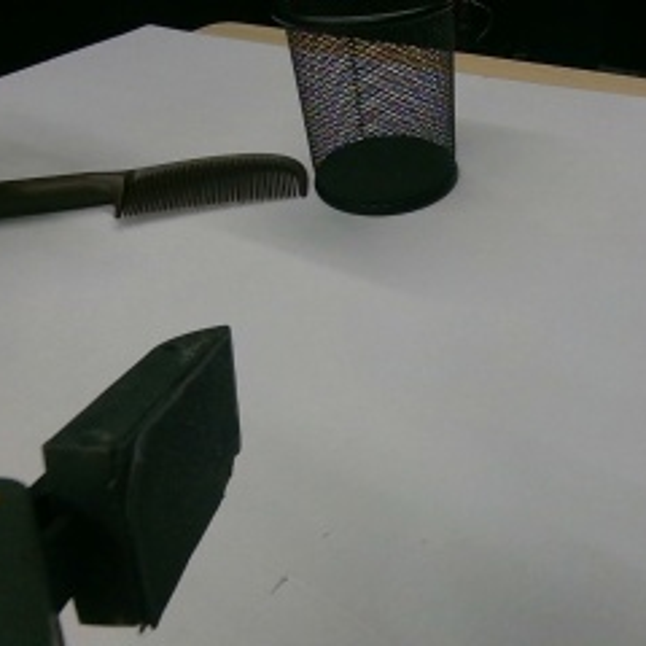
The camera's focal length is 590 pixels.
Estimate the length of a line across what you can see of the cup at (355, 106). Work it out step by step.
Physical size ≈ 7.5 cm
Endpoints: (301, 108), (452, 105)
Apparent size = √((452 − 301)² + (108 − 105)²) = 151 px
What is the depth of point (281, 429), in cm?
21.2
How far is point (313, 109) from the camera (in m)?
0.29
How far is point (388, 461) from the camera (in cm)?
19.8
